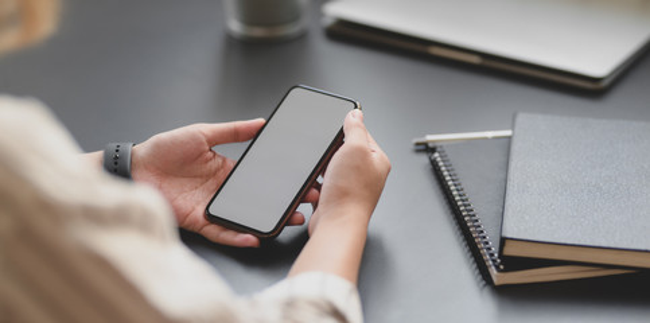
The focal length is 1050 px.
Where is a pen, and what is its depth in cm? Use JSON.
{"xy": [460, 136], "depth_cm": 97.0}
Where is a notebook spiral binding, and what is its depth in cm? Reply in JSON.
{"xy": [464, 207], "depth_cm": 89.5}
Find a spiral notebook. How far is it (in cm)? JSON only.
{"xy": [486, 211], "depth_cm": 87.8}
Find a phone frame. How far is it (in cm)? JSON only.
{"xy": [303, 187], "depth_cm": 88.8}
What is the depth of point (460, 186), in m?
0.91
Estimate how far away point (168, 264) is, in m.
0.68
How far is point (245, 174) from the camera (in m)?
0.91
